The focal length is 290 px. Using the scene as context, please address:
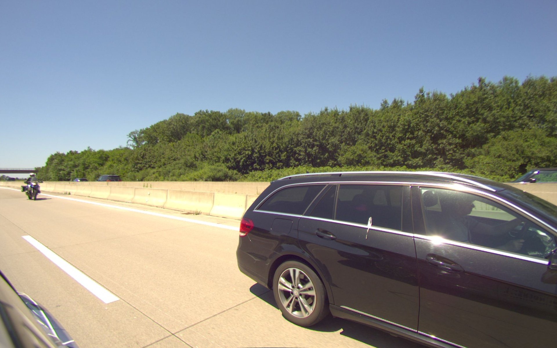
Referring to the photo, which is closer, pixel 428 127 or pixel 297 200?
pixel 297 200

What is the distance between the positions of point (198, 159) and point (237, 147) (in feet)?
37.0

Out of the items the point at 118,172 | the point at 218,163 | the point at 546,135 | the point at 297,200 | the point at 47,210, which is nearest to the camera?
the point at 297,200

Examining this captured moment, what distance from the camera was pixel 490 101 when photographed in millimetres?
41089

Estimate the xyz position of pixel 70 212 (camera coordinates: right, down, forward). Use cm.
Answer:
(-872, 163, 1236)

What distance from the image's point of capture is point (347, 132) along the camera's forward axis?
178 feet

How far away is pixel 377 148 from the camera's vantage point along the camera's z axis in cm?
5002

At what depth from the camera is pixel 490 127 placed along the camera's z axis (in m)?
40.8

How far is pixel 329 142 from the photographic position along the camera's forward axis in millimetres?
55539

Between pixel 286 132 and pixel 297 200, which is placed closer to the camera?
pixel 297 200

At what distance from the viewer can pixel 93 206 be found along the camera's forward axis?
571 inches

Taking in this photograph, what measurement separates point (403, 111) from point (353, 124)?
8729 millimetres

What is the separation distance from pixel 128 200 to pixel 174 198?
15.0 feet

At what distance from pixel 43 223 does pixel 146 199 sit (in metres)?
5.24

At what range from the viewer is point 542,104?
122ft

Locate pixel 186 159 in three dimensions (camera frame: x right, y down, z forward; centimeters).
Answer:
(-1763, -261, 5815)

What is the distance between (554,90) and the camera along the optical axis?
1535 inches

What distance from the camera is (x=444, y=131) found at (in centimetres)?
4476

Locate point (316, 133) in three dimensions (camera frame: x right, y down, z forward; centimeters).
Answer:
(837, -774, 5806)

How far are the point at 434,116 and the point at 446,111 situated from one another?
1.97m

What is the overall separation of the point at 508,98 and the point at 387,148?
1717 centimetres

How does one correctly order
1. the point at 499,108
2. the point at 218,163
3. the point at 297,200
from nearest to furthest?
the point at 297,200 < the point at 499,108 < the point at 218,163
